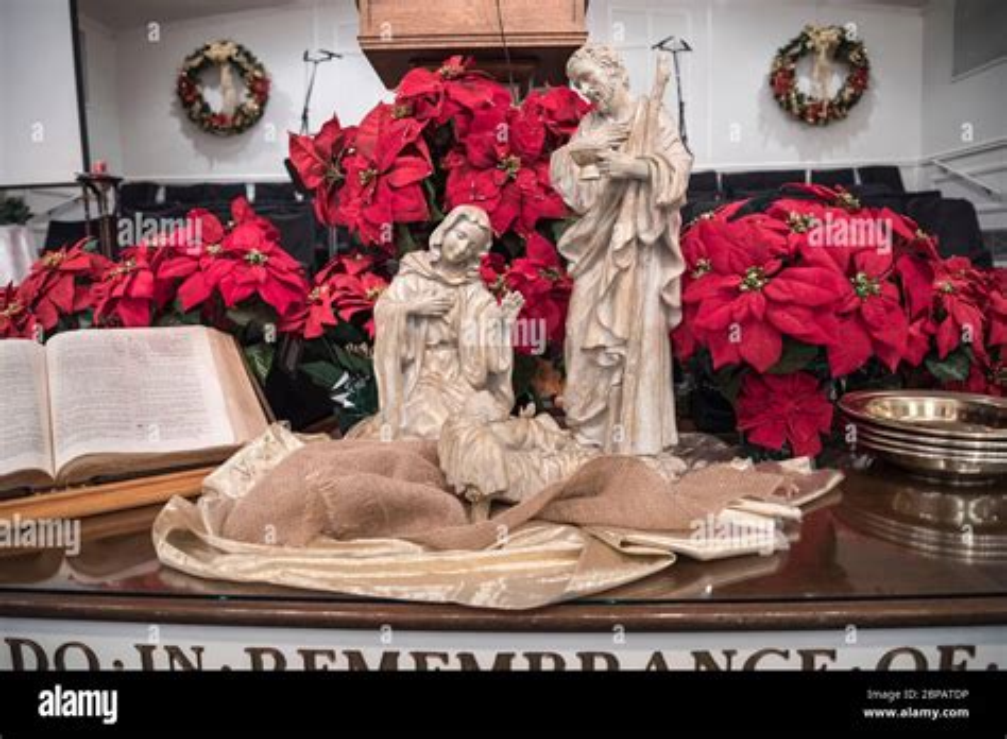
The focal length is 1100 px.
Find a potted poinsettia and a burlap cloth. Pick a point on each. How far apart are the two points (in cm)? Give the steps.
Potted poinsettia: at (413, 198), depth ≈ 196.3 cm
Burlap cloth: at (434, 527), depth ≈ 161.4 cm
Difference in the image plane ≈ 54.3 cm
Depth difference = 196.3 - 161.4 = 34.9 cm
Distance = √(difference in the image plane² + depth difference²) = √(54.3² + 34.9²) = 64.5 cm
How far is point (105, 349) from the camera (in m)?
1.896
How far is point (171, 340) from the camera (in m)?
1.963
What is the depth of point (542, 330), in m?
1.988
